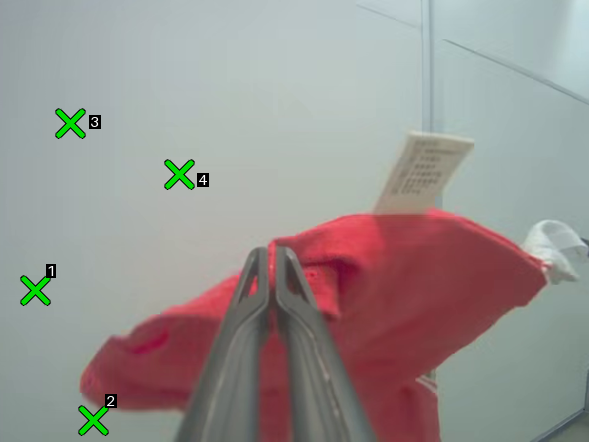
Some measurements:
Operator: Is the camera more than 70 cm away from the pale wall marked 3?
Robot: no
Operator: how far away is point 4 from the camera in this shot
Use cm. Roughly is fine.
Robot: approx. 36 cm
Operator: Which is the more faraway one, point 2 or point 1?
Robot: point 2
